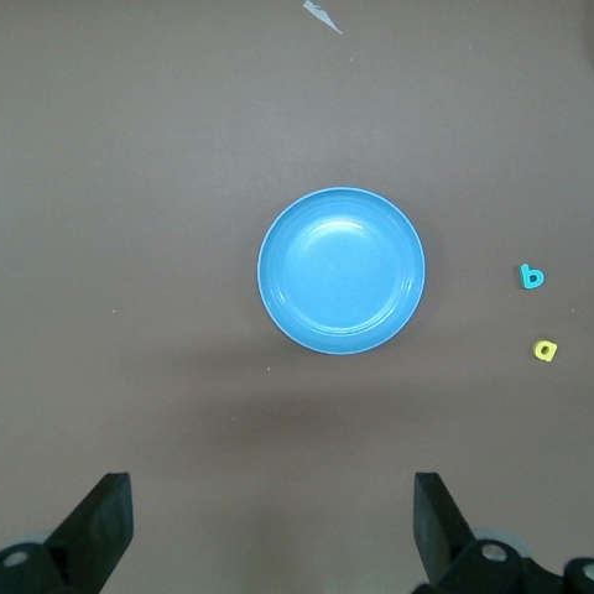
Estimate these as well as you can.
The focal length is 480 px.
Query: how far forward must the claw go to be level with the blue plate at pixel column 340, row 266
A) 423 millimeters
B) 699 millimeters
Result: A
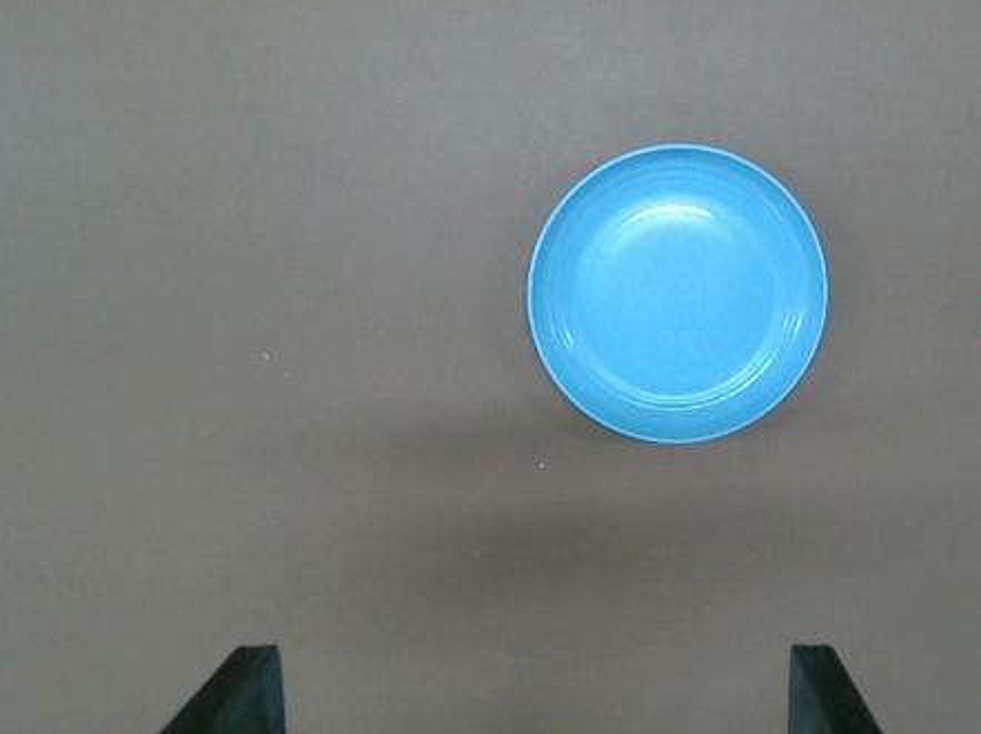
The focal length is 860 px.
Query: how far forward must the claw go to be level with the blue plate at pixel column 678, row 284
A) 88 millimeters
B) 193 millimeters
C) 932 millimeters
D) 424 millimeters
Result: D
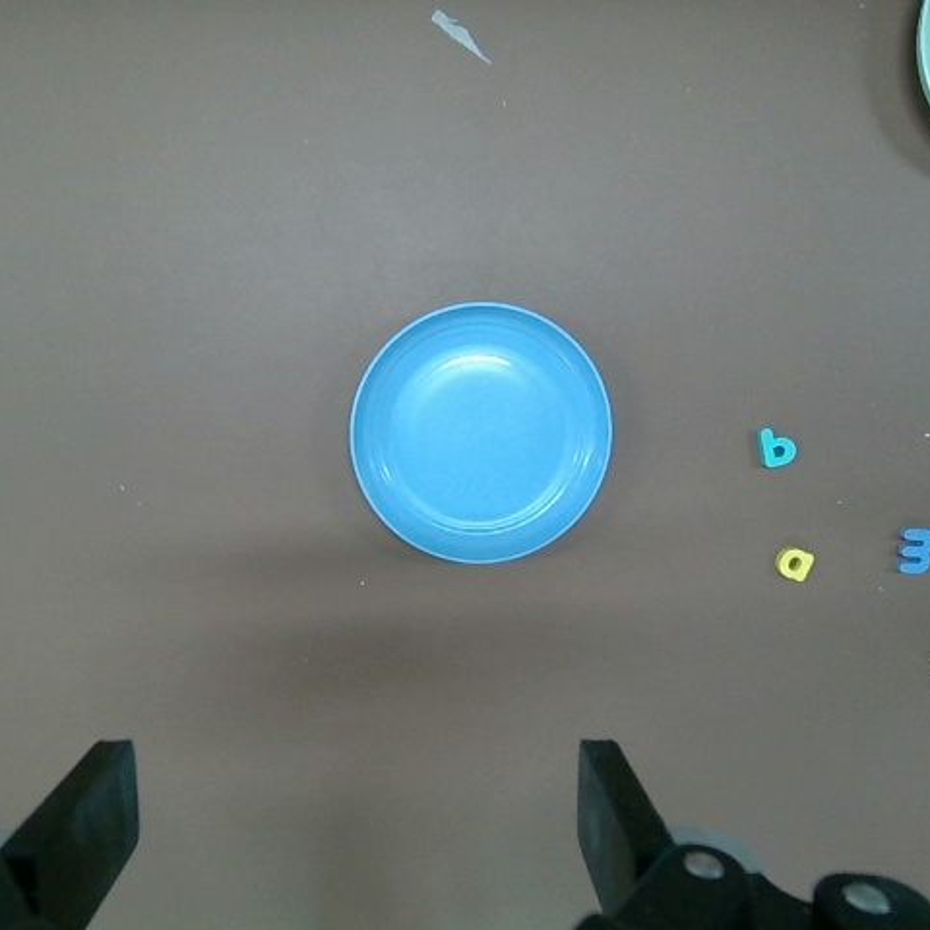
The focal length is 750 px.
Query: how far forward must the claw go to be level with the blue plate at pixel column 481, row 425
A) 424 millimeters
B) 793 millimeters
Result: A
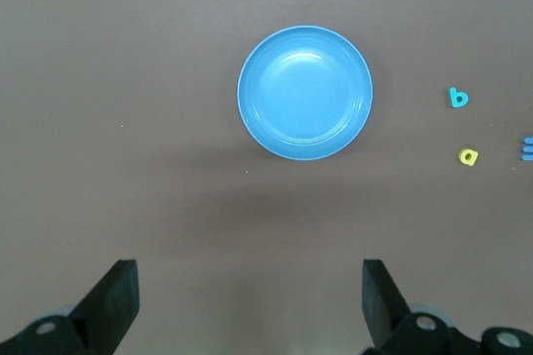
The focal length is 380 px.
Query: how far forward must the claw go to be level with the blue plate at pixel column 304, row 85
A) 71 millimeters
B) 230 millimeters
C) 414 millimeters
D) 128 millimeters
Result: C
